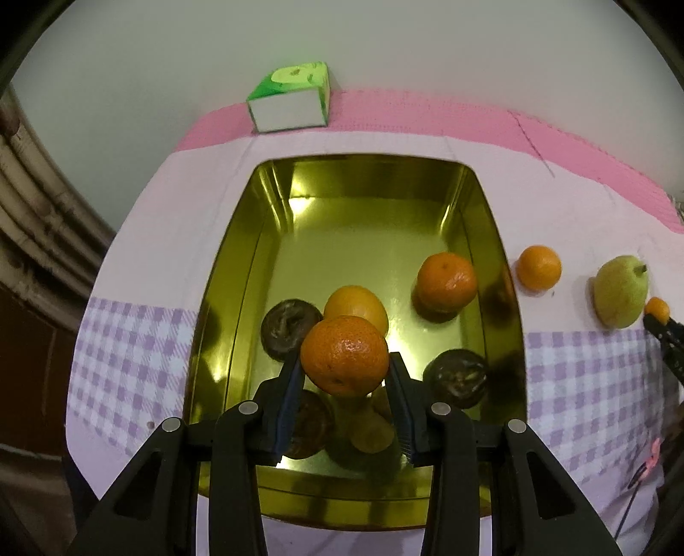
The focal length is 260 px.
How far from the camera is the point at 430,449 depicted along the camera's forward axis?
62mm

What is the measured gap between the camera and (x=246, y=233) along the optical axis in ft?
0.586

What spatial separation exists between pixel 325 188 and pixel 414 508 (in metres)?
0.247

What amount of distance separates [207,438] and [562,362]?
0.225m

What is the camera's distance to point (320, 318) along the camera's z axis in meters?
0.154

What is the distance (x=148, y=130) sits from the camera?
0.374 m

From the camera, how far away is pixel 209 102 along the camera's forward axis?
34.4 centimetres

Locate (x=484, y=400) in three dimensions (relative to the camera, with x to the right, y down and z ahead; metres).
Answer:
(0.091, 0.071, 0.140)

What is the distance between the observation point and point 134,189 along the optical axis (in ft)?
1.754

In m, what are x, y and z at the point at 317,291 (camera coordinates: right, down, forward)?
(-0.017, 0.002, 0.184)

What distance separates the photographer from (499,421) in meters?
0.118

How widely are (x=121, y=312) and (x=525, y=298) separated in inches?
14.06

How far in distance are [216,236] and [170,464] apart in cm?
20.3

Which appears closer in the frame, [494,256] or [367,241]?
[494,256]

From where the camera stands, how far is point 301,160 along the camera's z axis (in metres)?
0.186

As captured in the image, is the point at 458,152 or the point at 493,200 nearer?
the point at 493,200

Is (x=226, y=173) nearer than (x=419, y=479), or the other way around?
(x=419, y=479)

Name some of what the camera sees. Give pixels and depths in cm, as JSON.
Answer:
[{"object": "gold tin tray", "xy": [240, 274], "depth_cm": 17.4}, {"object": "green tissue pack", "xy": [292, 99], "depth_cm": 25.0}, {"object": "mandarin", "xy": [344, 354], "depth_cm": 9.8}, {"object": "small orange fruit", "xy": [540, 267], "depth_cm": 15.2}, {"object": "yellow-orange fruit", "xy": [357, 306], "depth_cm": 14.1}]
